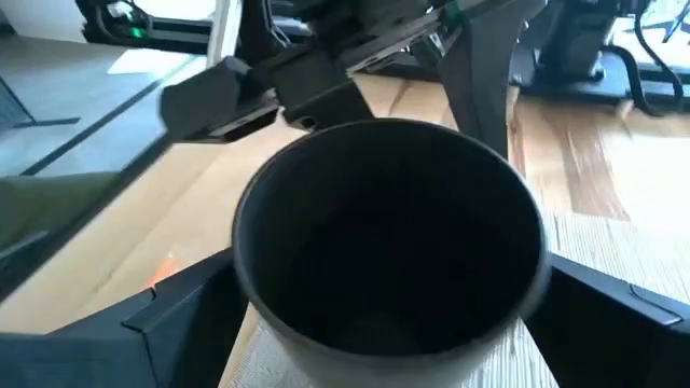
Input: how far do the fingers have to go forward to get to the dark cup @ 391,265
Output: 3 centimeters.
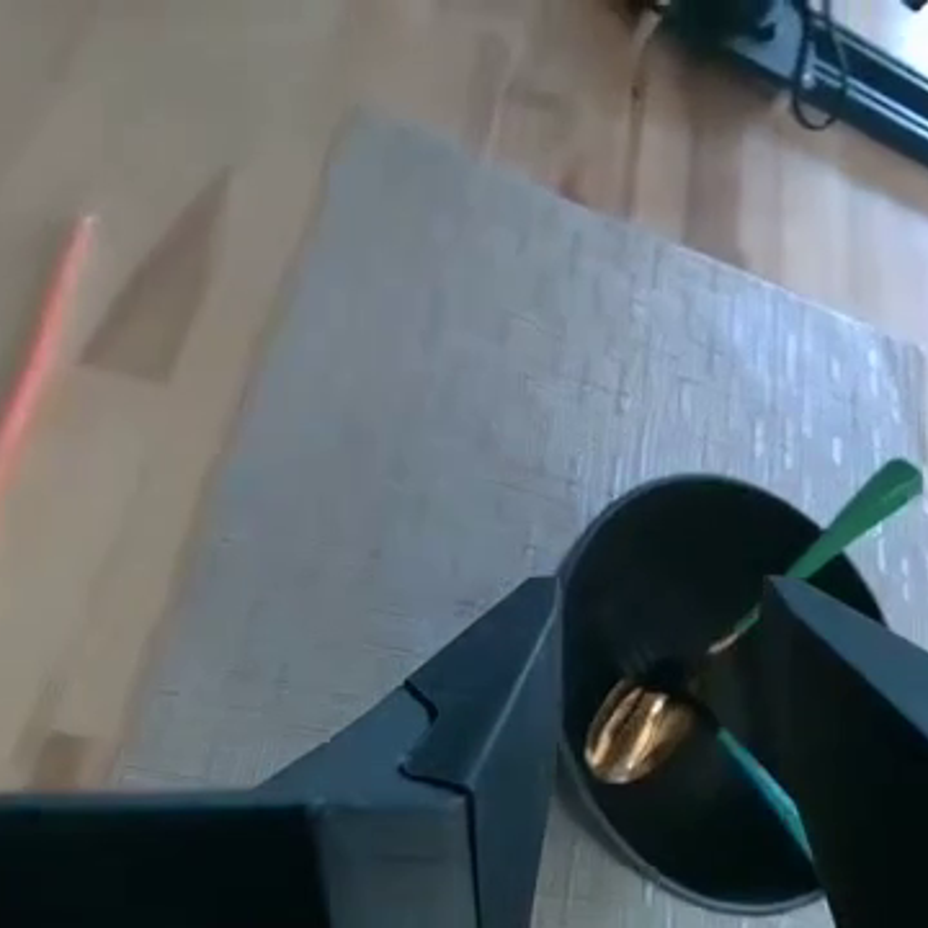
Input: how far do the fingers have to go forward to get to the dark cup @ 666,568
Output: 20 centimeters.
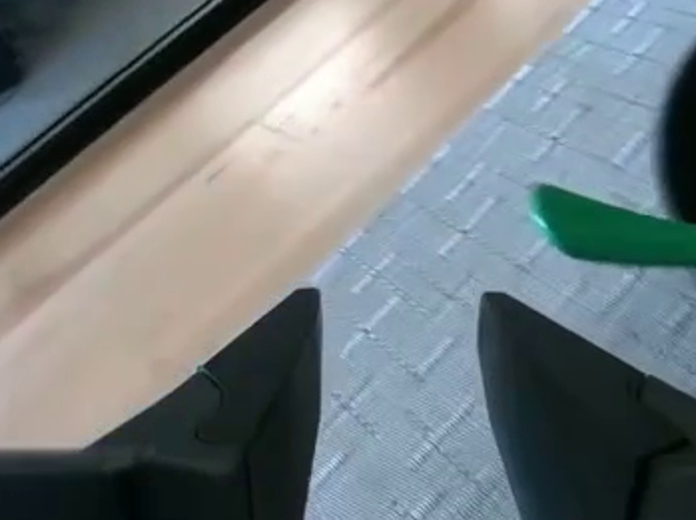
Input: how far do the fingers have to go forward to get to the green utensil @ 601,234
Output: 2 centimeters.
